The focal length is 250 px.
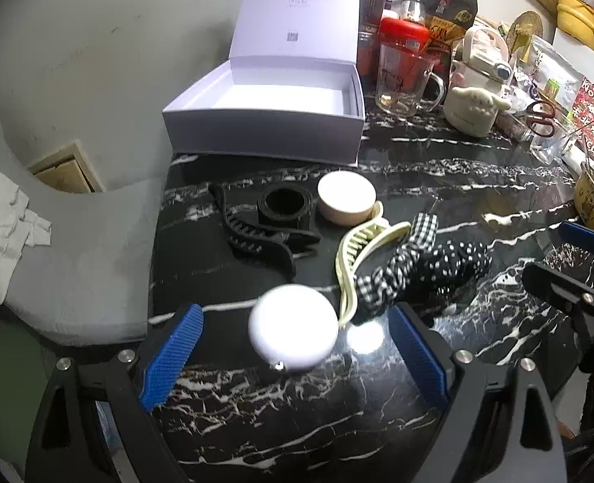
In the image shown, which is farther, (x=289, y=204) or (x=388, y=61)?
(x=388, y=61)

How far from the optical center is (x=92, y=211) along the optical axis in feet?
1.919

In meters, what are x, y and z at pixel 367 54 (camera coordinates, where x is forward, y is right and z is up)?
(0.392, 0.144, 0.376)

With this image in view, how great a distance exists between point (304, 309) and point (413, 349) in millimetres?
67

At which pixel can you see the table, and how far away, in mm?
[448,181], 258 mm

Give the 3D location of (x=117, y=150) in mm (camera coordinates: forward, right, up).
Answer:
(597, -558, 275)

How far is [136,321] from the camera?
1.428 feet

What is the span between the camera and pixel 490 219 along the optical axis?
226mm

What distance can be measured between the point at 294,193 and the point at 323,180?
3.1cm

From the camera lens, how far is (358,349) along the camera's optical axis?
15.5cm

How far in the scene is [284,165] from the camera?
259mm

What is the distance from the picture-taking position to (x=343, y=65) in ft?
1.112

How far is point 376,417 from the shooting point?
127 mm

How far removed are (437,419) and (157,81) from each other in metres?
0.788

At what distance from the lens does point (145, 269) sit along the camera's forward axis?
49.8 cm

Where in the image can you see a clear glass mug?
[403,80]

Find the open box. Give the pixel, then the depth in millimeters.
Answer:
[263,130], 231 millimeters

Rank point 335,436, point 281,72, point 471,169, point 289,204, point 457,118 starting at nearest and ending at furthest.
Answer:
point 335,436
point 289,204
point 471,169
point 457,118
point 281,72

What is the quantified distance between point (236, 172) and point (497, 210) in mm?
311

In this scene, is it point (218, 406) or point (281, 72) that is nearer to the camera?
point (218, 406)
